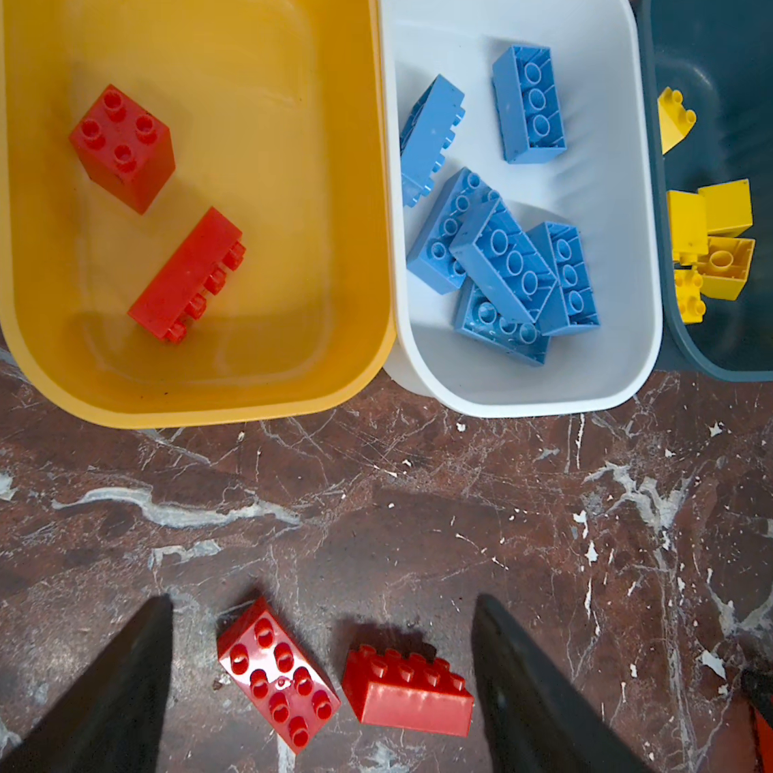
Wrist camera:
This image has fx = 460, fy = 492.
end effector to the shallow white plastic tub located at <457, 4> axial ... 11.0in
jaw tip to the blue lego located at <521, 69> distance ... 12.9in
gripper nearer the short red lego located at <290, 692> vs the shallow yellow plastic tub located at <235, 41> ... the short red lego
